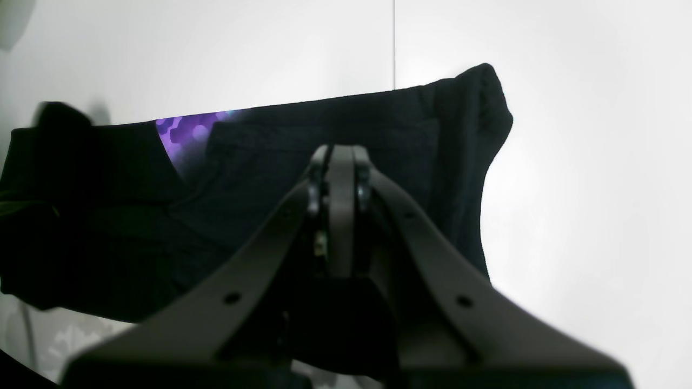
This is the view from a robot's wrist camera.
depth at the T-shirt located at x=259, y=162: 9.0 inches
Euclidean distance the spot at x=114, y=313 to the T-shirt located at x=259, y=162: 7.7 inches
the spot at x=166, y=123 depth (from camera): 10.1 inches
